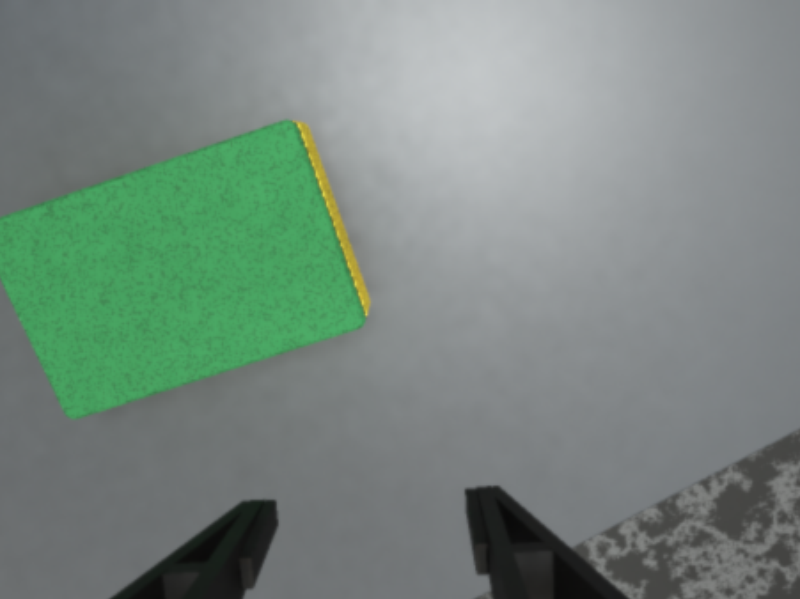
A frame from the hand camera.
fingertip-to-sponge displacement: Left by 69 millimetres; up by 28 millimetres; forward by 120 millimetres
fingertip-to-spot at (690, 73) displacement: Right by 106 millimetres; up by 94 millimetres; forward by 145 millimetres
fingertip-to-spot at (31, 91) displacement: Left by 126 millimetres; up by 88 millimetres; forward by 147 millimetres
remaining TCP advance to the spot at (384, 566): 158 millimetres
